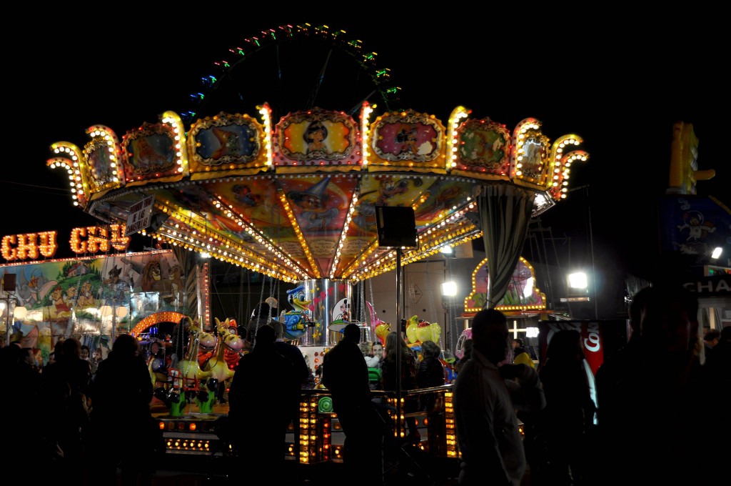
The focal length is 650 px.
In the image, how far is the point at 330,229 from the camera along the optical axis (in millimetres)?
13852

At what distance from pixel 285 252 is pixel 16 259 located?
26.9 meters

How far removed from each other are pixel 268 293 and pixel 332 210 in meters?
22.1

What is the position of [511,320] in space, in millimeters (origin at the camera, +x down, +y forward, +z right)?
(3621, 30234, 6825)

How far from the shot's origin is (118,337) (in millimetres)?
6652

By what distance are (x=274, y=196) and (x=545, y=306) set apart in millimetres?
18770

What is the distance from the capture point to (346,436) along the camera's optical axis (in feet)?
23.7

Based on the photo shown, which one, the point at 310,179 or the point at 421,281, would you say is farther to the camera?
the point at 421,281

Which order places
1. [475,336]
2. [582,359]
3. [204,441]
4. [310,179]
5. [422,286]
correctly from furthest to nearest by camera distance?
[422,286], [310,179], [204,441], [582,359], [475,336]

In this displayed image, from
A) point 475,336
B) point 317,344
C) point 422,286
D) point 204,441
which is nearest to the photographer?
point 475,336

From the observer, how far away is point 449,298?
95.2 ft

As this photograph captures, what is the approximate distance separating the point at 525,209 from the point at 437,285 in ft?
59.5

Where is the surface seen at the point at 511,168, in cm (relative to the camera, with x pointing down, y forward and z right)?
(-128, 1109, 250)

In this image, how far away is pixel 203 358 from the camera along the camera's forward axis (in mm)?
12859

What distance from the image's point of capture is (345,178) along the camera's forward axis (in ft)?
36.2

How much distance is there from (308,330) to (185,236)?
3.70 metres

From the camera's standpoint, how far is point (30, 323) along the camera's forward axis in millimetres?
33594

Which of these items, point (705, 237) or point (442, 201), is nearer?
point (705, 237)

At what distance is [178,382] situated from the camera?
12344mm

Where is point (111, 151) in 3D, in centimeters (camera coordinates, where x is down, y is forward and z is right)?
(-159, 1120, -439)

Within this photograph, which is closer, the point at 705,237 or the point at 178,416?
the point at 705,237

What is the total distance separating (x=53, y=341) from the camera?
3225 cm

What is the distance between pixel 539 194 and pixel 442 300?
17.4 m
